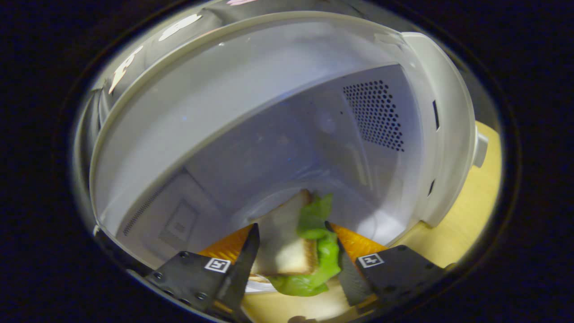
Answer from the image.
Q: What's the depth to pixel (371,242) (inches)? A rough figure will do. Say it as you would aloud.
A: Three inches.
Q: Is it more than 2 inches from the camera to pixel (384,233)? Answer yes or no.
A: Yes.
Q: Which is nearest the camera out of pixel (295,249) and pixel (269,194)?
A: Pixel (295,249).
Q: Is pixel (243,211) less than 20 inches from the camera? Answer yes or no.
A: Yes.
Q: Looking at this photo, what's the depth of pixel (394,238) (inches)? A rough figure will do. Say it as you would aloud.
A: Four inches.
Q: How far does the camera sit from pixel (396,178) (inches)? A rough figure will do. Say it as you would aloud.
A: Four inches.
